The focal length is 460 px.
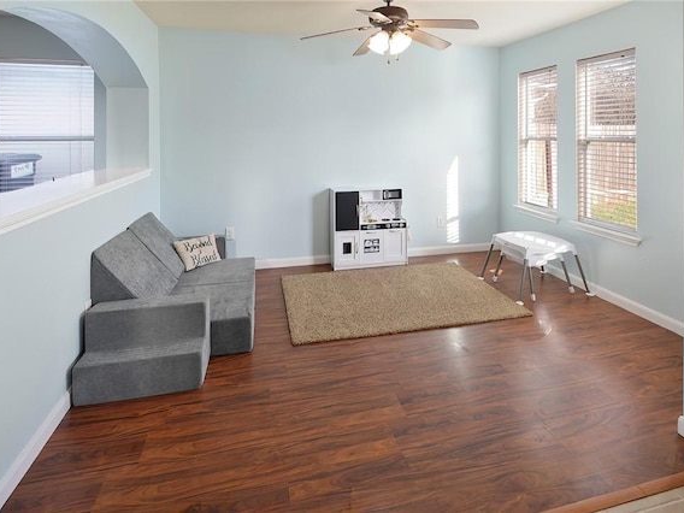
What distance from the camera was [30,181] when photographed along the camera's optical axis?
485 centimetres

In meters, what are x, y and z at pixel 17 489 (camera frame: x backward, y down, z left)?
(-1.85, 0.92, 1.28)

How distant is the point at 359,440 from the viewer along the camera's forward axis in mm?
2138

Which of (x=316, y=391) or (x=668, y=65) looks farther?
(x=668, y=65)

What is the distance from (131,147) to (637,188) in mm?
4358

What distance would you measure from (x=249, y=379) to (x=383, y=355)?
868 millimetres

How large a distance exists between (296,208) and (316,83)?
1.40 meters

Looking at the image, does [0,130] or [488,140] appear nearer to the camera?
[0,130]

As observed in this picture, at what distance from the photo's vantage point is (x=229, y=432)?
2.22 metres

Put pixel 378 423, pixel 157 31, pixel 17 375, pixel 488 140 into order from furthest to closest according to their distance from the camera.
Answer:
1. pixel 488 140
2. pixel 157 31
3. pixel 378 423
4. pixel 17 375

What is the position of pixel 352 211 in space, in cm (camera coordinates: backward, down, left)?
(-508, -50, -11)

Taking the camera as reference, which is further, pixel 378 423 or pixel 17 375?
pixel 378 423

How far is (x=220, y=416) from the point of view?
2367mm

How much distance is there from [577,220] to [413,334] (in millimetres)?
2180

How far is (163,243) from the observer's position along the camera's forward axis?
3.87m

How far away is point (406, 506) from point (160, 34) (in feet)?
15.7

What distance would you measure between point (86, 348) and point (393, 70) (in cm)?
428

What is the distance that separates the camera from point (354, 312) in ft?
12.4

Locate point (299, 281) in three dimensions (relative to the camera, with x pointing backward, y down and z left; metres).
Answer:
(-4.66, 0.25, 0.43)

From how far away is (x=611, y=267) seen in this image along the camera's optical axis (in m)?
3.94

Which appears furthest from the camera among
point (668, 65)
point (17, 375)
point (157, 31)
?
point (157, 31)

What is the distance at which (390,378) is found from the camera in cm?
272

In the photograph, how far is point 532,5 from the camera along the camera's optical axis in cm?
383
